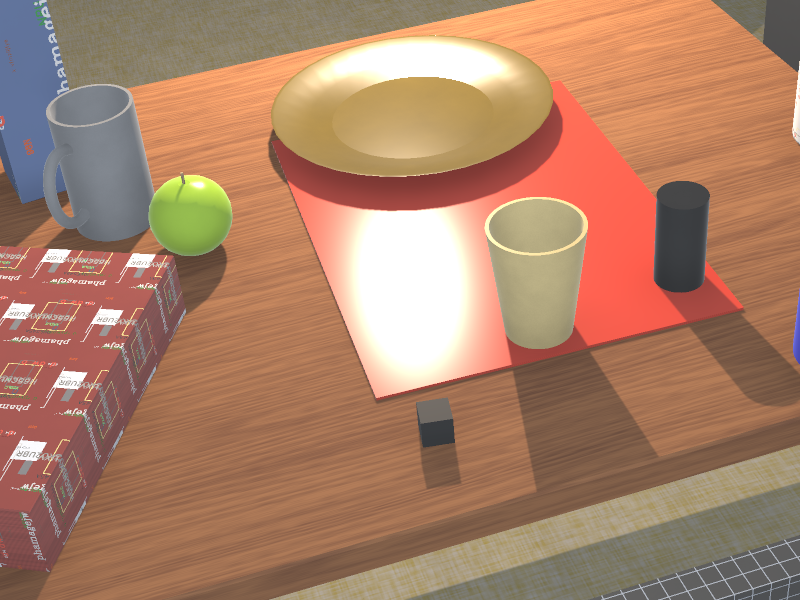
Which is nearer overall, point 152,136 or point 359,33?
point 152,136

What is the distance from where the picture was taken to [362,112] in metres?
1.31

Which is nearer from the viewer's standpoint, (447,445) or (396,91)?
(447,445)

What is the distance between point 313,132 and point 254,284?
0.22 metres

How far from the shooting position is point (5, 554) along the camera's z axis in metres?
0.88

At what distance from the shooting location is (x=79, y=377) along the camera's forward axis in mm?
946

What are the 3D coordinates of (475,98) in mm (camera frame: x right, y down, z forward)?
(72, -192, 1309)

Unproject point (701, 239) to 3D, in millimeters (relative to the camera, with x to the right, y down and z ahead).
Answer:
(226, -45, 1028)

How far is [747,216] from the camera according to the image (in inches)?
44.47

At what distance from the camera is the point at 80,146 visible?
112.1cm

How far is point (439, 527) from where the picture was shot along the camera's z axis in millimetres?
890

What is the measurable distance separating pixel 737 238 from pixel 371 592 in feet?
2.36

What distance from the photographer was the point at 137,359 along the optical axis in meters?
1.00

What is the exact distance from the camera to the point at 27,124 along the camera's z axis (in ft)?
3.93

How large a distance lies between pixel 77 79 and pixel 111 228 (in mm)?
1653

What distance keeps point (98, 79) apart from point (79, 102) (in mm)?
1610

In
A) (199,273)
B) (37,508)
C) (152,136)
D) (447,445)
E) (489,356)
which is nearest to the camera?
(37,508)

